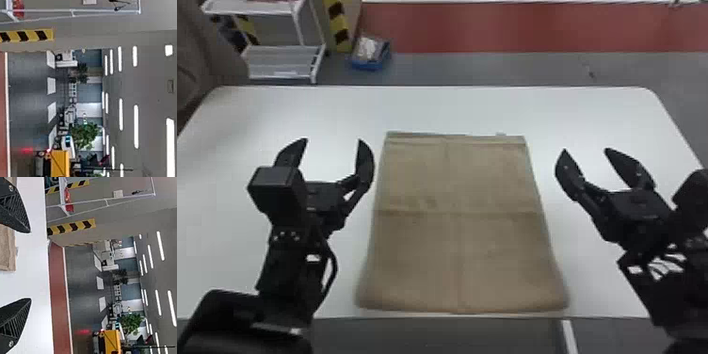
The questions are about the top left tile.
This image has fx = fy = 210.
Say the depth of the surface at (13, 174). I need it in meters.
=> About 3.139m from the camera.
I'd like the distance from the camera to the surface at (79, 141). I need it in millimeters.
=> I'd estimate 9055mm.
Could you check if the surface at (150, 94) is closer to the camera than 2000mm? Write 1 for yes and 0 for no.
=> 0
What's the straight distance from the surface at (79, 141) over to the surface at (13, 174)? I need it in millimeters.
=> It comes to 6037mm.
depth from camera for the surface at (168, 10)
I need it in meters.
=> It's about 2.012m away.
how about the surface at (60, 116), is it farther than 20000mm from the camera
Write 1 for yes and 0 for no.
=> 0
